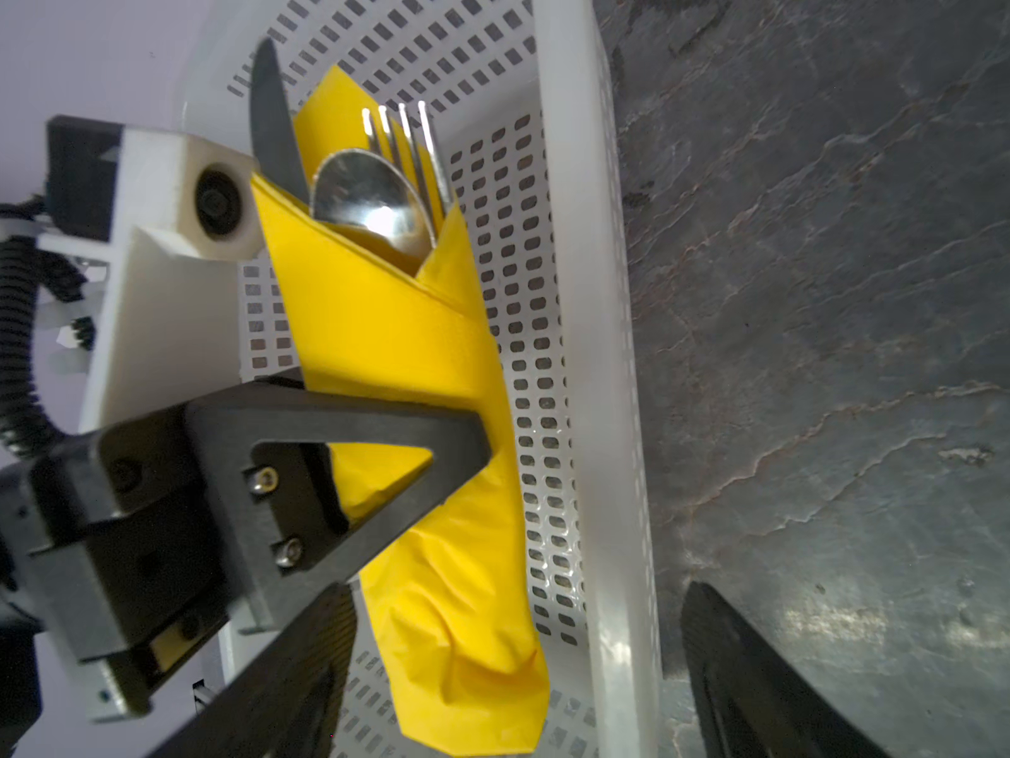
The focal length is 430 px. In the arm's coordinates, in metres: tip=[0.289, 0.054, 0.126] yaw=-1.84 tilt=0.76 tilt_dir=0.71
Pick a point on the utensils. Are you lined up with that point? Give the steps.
Utensils: at (382, 190)
Spot straight below the gripper: (677, 471)
Error right in the picture ≈ -0.042 m
Error up in the picture ≈ 0.092 m
Picture right, in the arm's axes = (cos(yaw), sin(yaw)) = (cos(-1.84), sin(-1.84)) = (-0.266, -0.964)
Picture up, in the arm's axes = (-sin(yaw), cos(yaw)) = (0.964, -0.266)
Move = error right × picture right + error up × picture up = -0.042 × (-0.266, -0.964) + 0.092 × (0.964, -0.266) = (0.100, 0.016) m
Target = tip + move = (0.289, 0.054) + (0.100, 0.016) = (0.389, 0.070) m
Length of the move = √(0.100² + 0.016²) = 0.101 m
Lined up (within 0.02 m)? 0.101 ≥ 0.02, so no
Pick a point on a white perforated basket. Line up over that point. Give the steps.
White perforated basket: at (593, 295)
Spot straight below the gripper: (677, 471)
Error right in the picture ≈ 0.013 m (measured in the arm's xy plane; from this camera angle, the point appears left of the landing spot)
Error up in the picture ≈ 0.064 m
Picture right, in the arm's axes = (cos(yaw), sin(yaw)) = (cos(-1.84), sin(-1.84)) = (-0.266, -0.964)
Picture up, in the arm's axes = (-sin(yaw), cos(yaw)) = (0.964, -0.266)
Move = error right × picture right + error up × picture up = 0.013 × (-0.266, -0.964) + 0.064 × (0.964, -0.266) = (0.058, -0.030) m
Target = tip + move = (0.289, 0.054) + (0.058, -0.030) = (0.347, 0.024) m
Length of the move = √(0.058² + (-0.030)²) = 0.065 m
Lined up before moving (within 0.02 m)? 0.065 ≥ 0.02, so no
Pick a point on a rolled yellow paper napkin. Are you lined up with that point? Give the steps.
Rolled yellow paper napkin: at (428, 329)
Spot straight below the gripper: (677, 471)
Error right in the picture ≈ -0.031 m
Error up in the picture ≈ 0.058 m
Picture right, in the arm's axes = (cos(yaw), sin(yaw)) = (cos(-1.84), sin(-1.84)) = (-0.266, -0.964)
Picture up, in the arm's axes = (-sin(yaw), cos(yaw)) = (0.964, -0.266)
Move = error right × picture right + error up × picture up = -0.031 × (-0.266, -0.964) + 0.058 × (0.964, -0.266) = (0.064, 0.014) m
Target = tip + move = (0.289, 0.054) + (0.064, 0.014) = (0.353, 0.068) m
Length of the move = √(0.064² + 0.014²) = 0.066 m
Lined up (within 0.02 m)? 0.066 ≥ 0.02, so no
